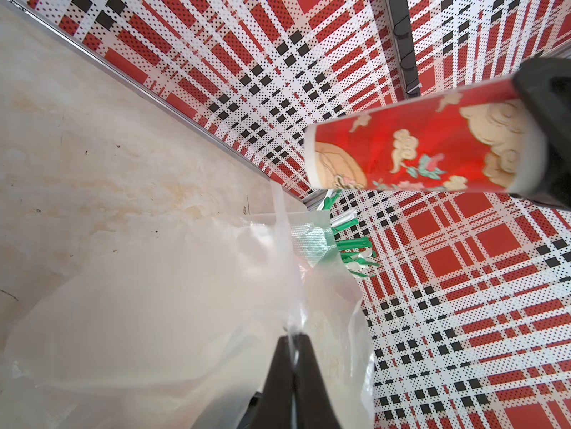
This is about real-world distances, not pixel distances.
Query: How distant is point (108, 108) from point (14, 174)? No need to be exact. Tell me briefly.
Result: They're about 17 centimeters apart.
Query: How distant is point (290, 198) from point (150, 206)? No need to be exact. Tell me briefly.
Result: They're about 54 centimeters apart.
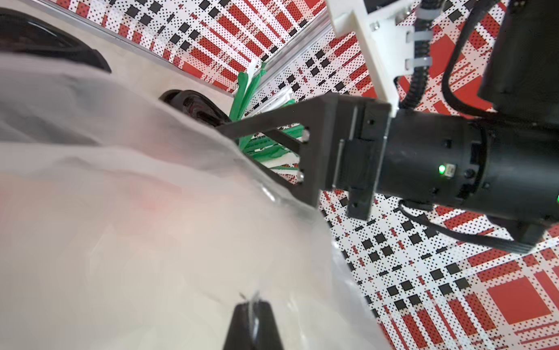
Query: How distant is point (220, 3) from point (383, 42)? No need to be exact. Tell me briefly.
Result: They're about 52 centimeters apart.
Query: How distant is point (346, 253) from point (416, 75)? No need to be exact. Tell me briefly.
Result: They're about 60 centimeters apart.
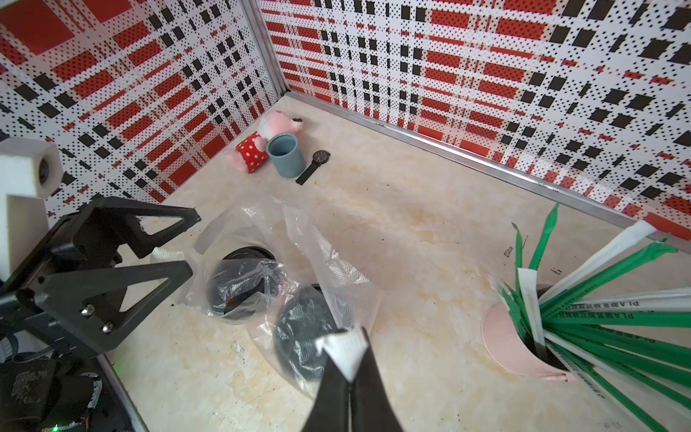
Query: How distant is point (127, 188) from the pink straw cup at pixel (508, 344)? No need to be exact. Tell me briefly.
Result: They're about 84 centimeters apart.
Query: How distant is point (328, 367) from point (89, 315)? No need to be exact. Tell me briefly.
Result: They're about 20 centimeters apart.
